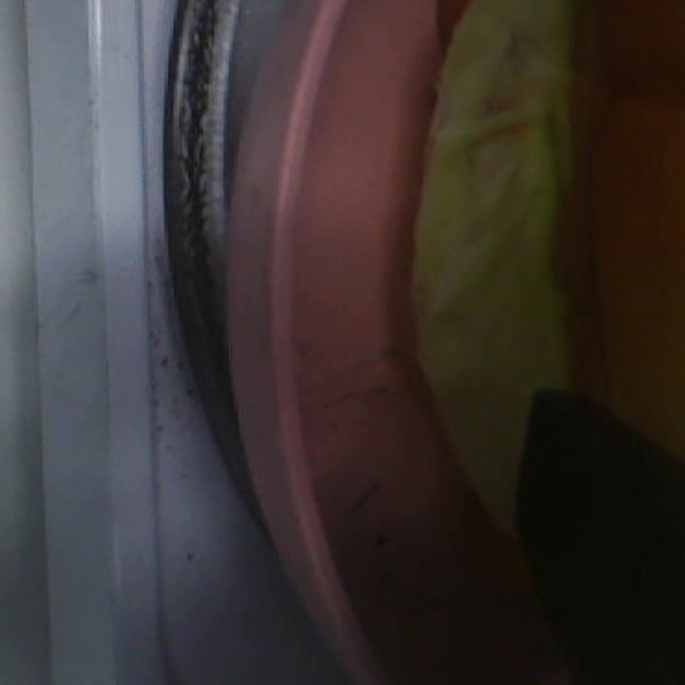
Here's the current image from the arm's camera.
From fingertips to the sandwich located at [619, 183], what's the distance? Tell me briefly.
8.4 cm.
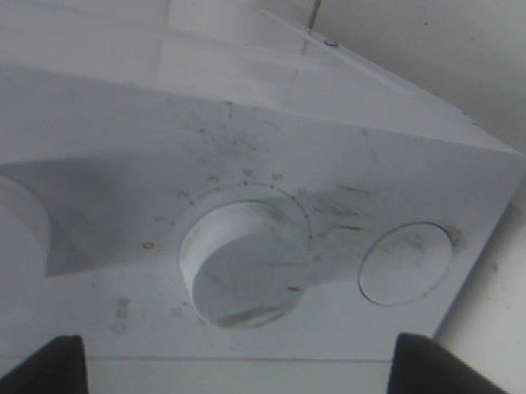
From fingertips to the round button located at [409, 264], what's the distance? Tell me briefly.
9.2 cm.
